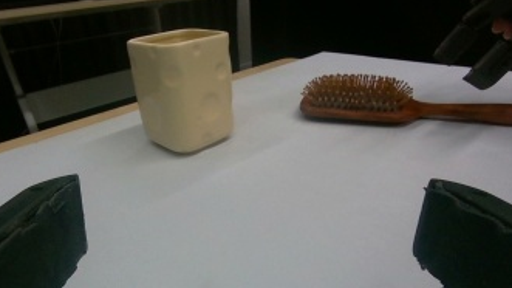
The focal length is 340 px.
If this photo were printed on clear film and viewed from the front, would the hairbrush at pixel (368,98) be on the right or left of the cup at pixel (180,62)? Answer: right
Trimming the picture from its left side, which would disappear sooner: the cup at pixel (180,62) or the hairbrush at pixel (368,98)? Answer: the cup
